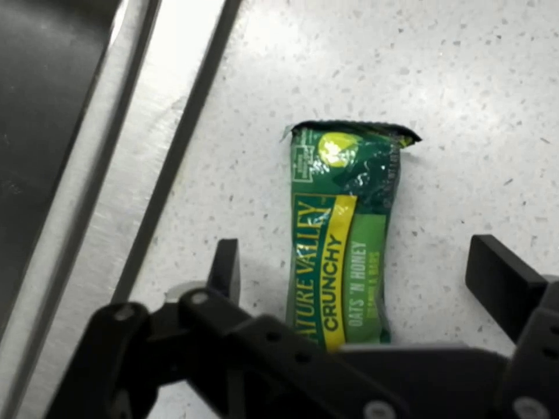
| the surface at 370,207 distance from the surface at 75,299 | 5.4 in |
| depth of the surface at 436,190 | 7.1 in |
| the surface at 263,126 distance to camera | 7.2 in |
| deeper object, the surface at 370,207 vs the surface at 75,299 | the surface at 75,299 |
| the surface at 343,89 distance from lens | 7.1 in |
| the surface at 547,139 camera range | 6.9 in |
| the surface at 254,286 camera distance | 7.4 in |
